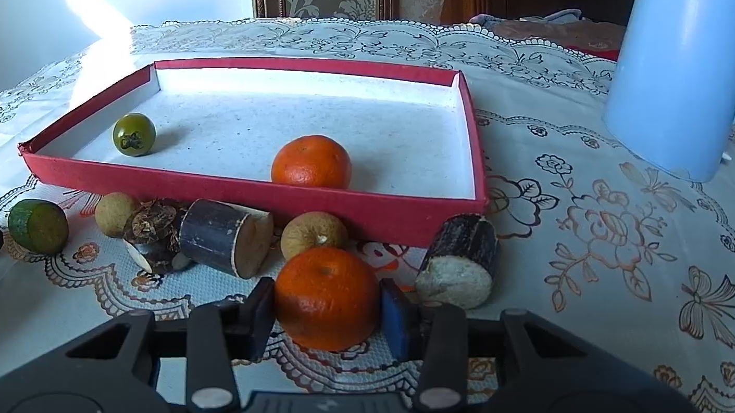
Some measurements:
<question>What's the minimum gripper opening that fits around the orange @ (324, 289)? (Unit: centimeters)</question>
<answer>Approximately 3.4 centimeters</answer>
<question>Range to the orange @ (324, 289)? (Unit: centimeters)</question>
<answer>Approximately 12.1 centimeters</answer>
